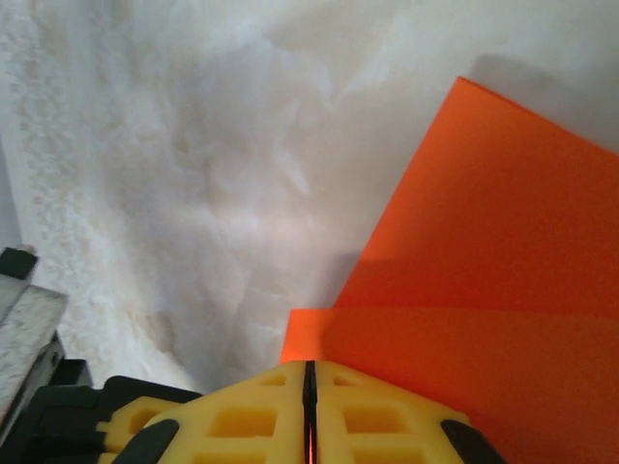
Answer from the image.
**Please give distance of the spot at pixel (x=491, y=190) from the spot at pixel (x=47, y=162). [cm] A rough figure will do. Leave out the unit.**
40

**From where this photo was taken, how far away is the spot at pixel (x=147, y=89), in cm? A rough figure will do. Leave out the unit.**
17

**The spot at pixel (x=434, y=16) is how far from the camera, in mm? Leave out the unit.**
73

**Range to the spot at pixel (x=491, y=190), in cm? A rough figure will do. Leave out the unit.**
6

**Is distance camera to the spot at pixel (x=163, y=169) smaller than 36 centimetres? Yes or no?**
yes

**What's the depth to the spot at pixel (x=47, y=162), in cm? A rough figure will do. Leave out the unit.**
35

